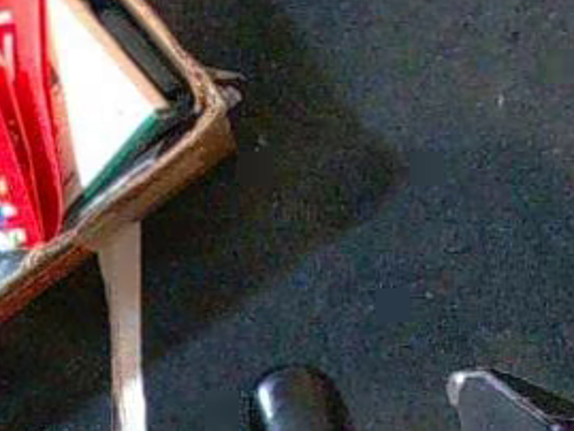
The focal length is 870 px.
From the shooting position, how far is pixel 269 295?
2.124ft

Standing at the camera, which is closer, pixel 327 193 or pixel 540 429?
pixel 540 429

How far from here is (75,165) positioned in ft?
1.649

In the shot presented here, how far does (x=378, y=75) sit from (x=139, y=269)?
0.225m

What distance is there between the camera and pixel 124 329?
2.112 feet

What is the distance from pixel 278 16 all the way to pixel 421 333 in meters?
0.255

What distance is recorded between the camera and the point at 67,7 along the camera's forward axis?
1.605 feet

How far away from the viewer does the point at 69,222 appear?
19.82 inches

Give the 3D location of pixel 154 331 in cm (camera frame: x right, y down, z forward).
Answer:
(-10.0, 8.7, 64.4)

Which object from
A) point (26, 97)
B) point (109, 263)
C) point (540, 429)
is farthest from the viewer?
point (109, 263)

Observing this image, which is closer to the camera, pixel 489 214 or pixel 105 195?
pixel 105 195

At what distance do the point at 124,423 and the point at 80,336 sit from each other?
75 millimetres

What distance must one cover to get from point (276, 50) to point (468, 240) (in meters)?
0.196

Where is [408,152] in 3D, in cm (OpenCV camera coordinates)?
(8.5, -4.5, 65.6)

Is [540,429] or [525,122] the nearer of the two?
[540,429]

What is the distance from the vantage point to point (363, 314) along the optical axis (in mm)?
648

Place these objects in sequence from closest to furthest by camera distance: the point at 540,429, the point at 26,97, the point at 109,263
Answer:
the point at 540,429
the point at 26,97
the point at 109,263

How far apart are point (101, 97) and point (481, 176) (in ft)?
0.968

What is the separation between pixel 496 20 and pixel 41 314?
396 millimetres

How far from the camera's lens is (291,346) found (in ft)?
2.117

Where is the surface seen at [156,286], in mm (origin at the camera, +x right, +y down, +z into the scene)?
(-98, 53, 647)

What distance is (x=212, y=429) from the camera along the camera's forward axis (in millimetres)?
641

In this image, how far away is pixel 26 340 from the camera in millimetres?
643
